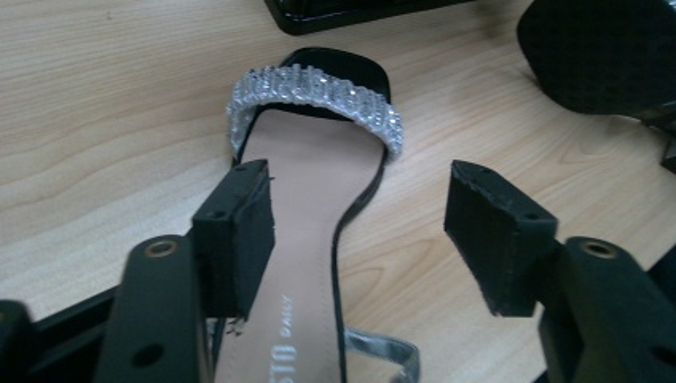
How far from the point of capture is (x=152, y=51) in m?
0.208

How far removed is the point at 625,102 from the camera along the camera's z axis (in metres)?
0.271

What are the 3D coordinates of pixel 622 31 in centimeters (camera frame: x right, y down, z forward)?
(18.8, -10.6, 22.7)

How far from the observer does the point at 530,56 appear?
27.3 centimetres

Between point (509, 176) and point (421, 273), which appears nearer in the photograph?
point (421, 273)

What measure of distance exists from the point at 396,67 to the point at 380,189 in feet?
0.328

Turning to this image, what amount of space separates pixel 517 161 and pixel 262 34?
20.7 cm

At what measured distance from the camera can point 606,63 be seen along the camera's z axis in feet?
0.811

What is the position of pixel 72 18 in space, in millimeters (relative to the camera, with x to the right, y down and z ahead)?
(-155, -101, 201)

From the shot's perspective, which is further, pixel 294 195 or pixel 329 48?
pixel 329 48

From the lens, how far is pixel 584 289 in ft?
0.200

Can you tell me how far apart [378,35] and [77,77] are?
0.650ft

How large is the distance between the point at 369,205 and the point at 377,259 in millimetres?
33

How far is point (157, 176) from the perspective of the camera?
7.25 inches

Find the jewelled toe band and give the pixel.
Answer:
[314, 99]

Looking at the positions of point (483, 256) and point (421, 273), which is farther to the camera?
point (421, 273)

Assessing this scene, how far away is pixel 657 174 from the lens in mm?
303

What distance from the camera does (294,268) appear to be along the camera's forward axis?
0.544 feet
